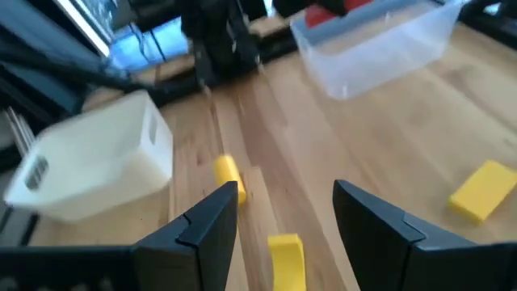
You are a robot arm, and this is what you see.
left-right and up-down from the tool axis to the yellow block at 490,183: right: 19.7 cm, down: 5.9 cm
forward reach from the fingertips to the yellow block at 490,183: 11.5 cm
